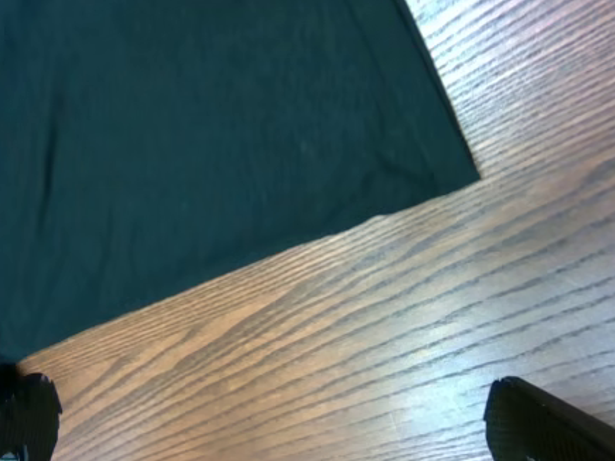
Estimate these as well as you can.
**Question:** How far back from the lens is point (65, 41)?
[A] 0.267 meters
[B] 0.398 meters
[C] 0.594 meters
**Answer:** [A] 0.267 meters

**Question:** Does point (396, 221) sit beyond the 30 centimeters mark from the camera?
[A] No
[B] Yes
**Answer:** [A] No

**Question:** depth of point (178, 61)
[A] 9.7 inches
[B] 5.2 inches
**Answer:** [A] 9.7 inches

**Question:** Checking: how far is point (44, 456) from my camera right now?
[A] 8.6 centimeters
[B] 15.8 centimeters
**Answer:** [A] 8.6 centimeters

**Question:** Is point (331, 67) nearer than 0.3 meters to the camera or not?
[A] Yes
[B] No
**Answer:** [A] Yes

